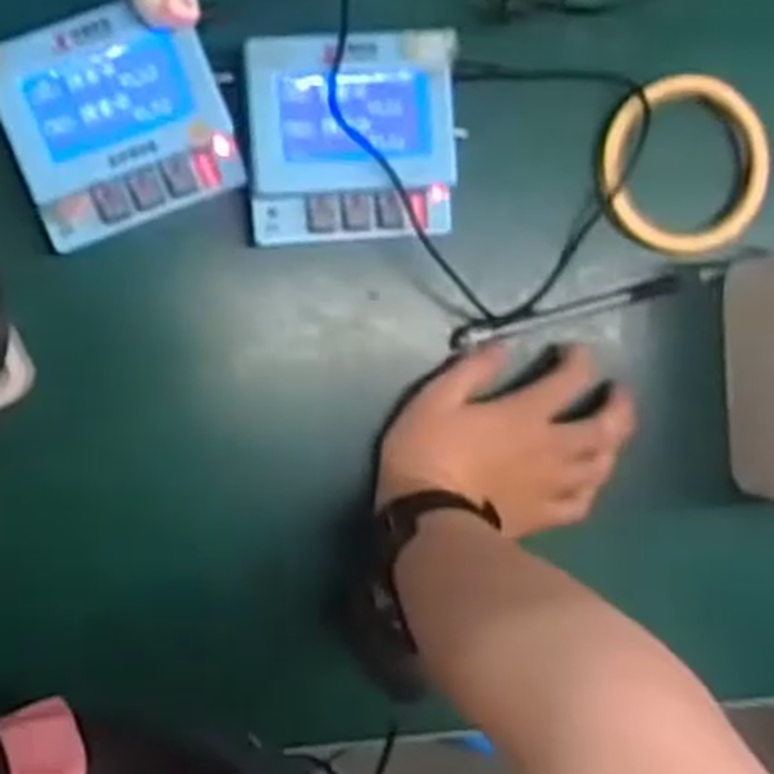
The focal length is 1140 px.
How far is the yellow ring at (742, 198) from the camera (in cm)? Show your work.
Edge pixels: (684, 73), (683, 258)
Real span ~ 10.1 cm
Apparent span = sqrt((684 - 683)**2 + (258 - 73)**2) = 185 px
Distance = focal length * real span / apparent span = 1140 * 10.1 / 185 = 62.2 cm
